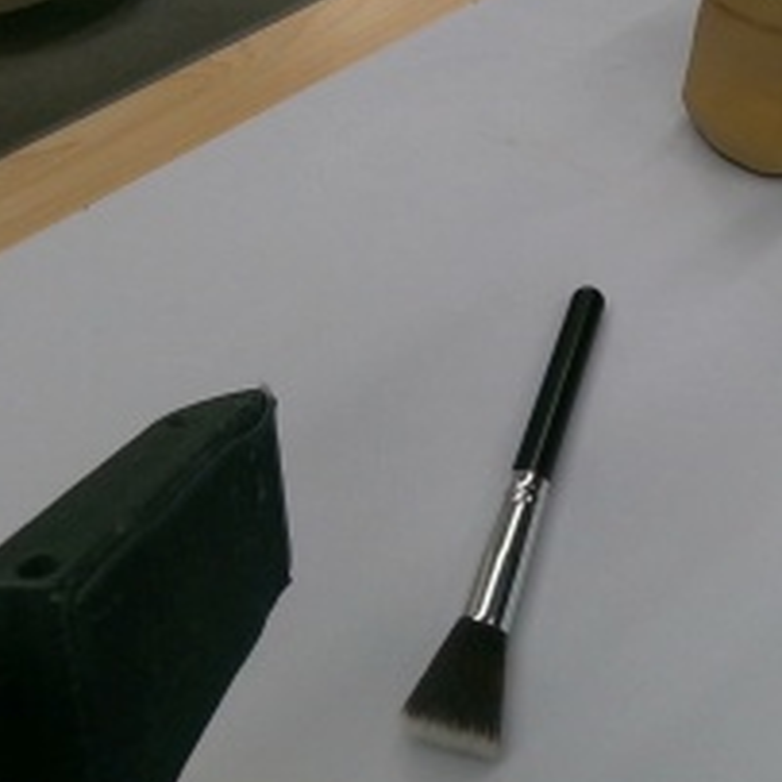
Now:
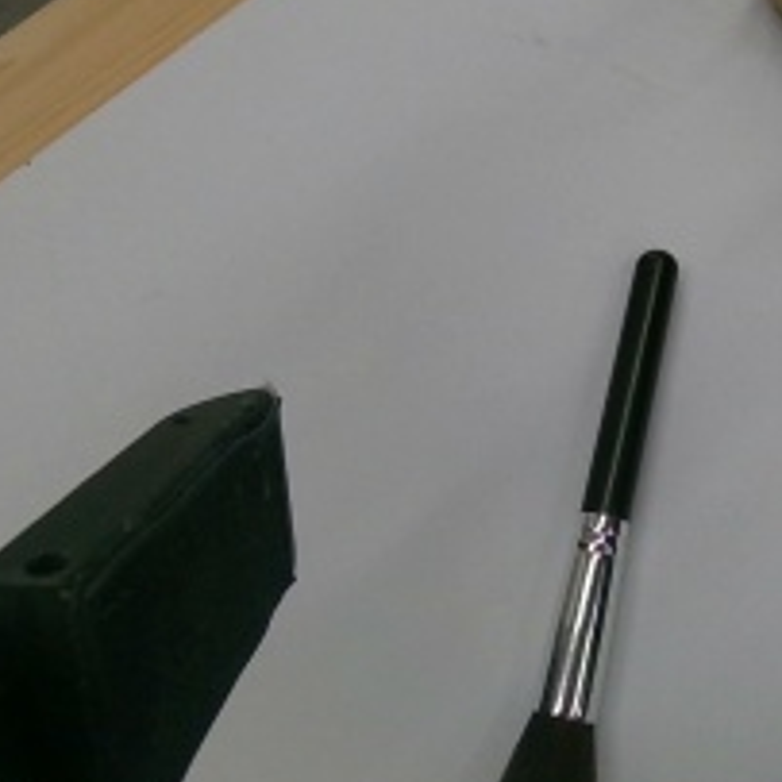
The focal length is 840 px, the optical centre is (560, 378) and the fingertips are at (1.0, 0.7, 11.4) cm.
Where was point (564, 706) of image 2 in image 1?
[483, 615]
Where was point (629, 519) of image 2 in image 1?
[550, 480]
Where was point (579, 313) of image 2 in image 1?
[523, 334]
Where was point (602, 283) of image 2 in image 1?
[542, 311]
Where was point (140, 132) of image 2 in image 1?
[181, 191]
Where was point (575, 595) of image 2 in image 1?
[500, 533]
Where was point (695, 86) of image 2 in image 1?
[630, 179]
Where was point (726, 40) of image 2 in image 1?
[656, 148]
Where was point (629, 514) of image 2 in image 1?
[551, 476]
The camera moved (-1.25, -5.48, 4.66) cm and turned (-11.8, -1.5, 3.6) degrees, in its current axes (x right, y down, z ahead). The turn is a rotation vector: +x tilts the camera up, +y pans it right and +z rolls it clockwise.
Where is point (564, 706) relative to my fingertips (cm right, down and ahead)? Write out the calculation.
Same point in image 1: (483, 615)
Lens distortion: small
Without the rotation = (483, 615) rotated by (11.8, 1.5, -3.6) degrees = (517, 439)
Shift in y = 439 - 706 = -267 px
Pixels from centre = 439 - 378 = 61 px
Depth = (focal length * move down - pixels from centre * move ahead) / shift = (840 * (-5.48) - 61 * 4.66) / (-267) = (-4603.2 - 284.26) / (-267) = -4887.46 / (-267) = 18.3 cm
Right of the camera = (x - centre x) * depth / focal length = (564 - 560) * 18.3 / 840 = 0.1 cm
Down from the camera = (y - centre y) * depth / focal length = (706 - 378) * 18.3 / 840 = 7.1 cm
Offset = (right, down, depth) - fingertips = (0.1, 7.1, 18.3) - (1.0, 0.7, 11.4) = (-0.9, 6.4, 6.9) cm
Between the fingers? no
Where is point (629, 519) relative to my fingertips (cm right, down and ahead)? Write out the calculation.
Same point in image 1: (550, 480)
Lens distortion: small
Without the rotation = (550, 480) rotated by (11.8, 1.5, -3.6) degrees = (573, 306)
Shift in y = 306 - 519 = -213 px
Pixels from centre = 306 - 378 = -72 px
Depth = (focal length * move down - pixels from centre * move ahead) / shift = (840 * (-5.48) - (-72) * 4.66) / (-213) = (-4603.2 - (-335.52)) / (-213) = -4267.68 / (-213) = 20.0 cm
Right of the camera = (x - centre x) * depth / focal length = (629 - 560) * 20.0 / 840 = 1.6 cm
Down from the camera = (y - centre y) * depth / focal length = (519 - 378) * 20.0 / 840 = 3.4 cm
Offset = (right, down, depth) - fingertips = (1.6, 3.4, 20.0) - (1.0, 0.7, 11.4) = (0.6, 2.7, 8.6) cm
Between the fingers? no
